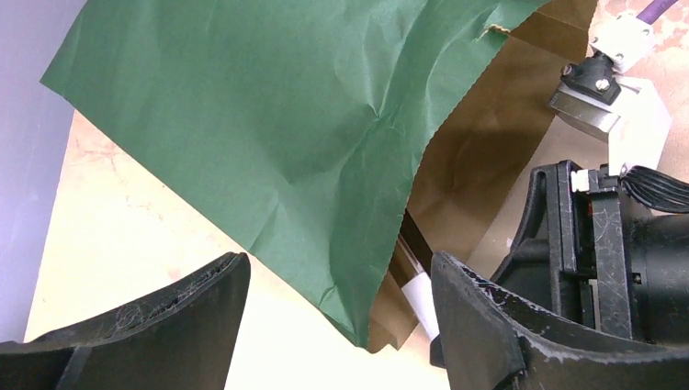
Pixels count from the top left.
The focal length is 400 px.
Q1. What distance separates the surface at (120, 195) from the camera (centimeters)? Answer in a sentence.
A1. The distance between the lens and the surface at (120, 195) is 42.5 centimeters.

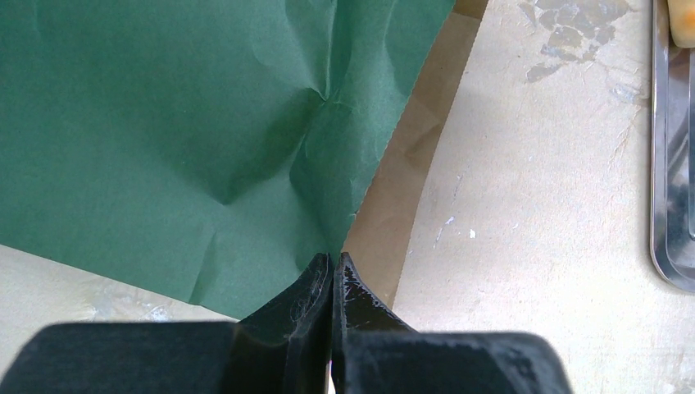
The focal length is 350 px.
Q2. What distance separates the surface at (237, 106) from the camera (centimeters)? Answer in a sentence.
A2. The distance between the lens and the surface at (237, 106) is 24.8 centimeters.

